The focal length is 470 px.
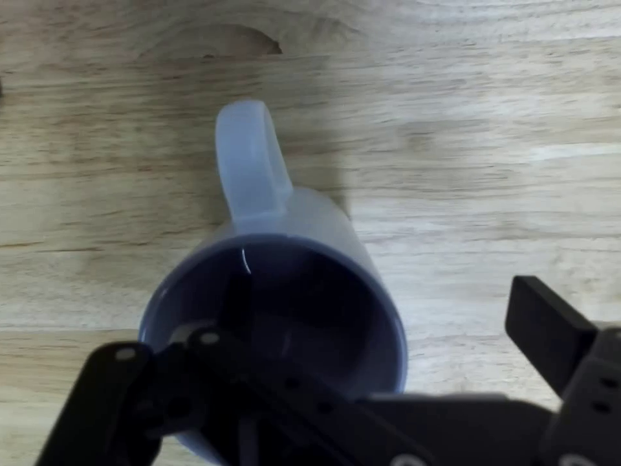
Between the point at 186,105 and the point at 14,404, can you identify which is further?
the point at 14,404

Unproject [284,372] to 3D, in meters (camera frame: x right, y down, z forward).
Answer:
(-0.005, 0.028, 0.095)

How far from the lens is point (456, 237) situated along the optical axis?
0.870 ft

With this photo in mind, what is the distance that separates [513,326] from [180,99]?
0.191 m

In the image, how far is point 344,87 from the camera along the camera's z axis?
0.803 ft

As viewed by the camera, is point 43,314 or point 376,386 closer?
point 376,386

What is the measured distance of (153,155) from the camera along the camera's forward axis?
0.841 feet

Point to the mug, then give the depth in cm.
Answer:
(325, 291), 26.1 cm

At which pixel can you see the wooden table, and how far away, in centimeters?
(526,162), 25.3 centimeters

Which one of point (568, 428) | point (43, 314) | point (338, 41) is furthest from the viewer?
point (43, 314)

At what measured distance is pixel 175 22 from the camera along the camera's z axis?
0.781 ft

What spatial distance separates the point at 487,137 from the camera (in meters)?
0.250

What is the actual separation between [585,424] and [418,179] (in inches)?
7.36

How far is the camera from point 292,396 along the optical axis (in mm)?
88

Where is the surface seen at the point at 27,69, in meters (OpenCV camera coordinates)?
(-0.149, -0.086, 0.246)

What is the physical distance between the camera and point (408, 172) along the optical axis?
10.07 inches

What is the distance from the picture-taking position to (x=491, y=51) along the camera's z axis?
239 mm

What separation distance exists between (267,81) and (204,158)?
5.3 centimetres

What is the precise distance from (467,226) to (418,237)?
0.089 ft
